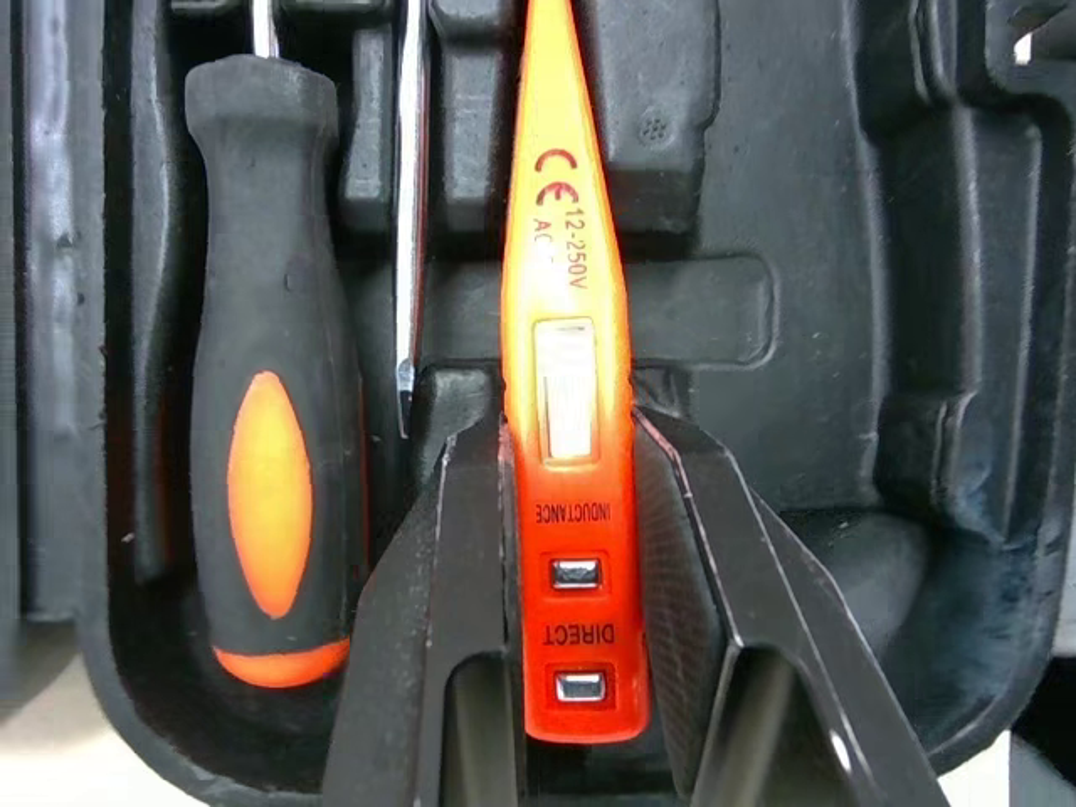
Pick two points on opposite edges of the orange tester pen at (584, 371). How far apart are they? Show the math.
Physical size ≈ 1.8 cm
Endpoints: (501, 376), (630, 369)
Size in pixels = √((630 - 501)² + (376 - 369)²) = 129 px
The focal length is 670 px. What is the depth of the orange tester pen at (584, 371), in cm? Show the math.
Distance = focal length · physical size / size in pixels = 670 · 1.8 / 129 = 9.3 cm
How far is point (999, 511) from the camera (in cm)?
11.0
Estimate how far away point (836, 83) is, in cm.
12.0
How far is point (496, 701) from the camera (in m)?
0.06
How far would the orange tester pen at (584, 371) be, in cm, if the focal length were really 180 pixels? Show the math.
Distance = focal length · physical size / size in pixels = 180 · 1.8 / 129 = 2.5 cm
